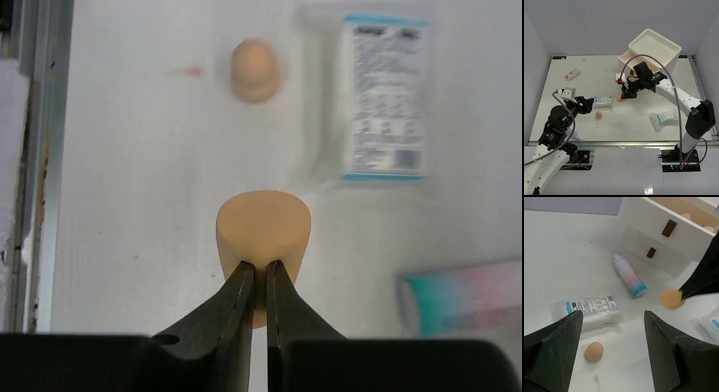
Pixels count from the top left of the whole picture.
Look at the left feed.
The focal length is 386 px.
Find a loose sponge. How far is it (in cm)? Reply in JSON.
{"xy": [256, 68], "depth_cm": 27.8}
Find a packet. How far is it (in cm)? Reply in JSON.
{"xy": [386, 94], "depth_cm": 27.2}
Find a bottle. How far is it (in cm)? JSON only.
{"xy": [499, 290], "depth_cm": 26.7}
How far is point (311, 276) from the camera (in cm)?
31.3
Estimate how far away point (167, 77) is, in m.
0.324
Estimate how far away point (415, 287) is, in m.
0.276
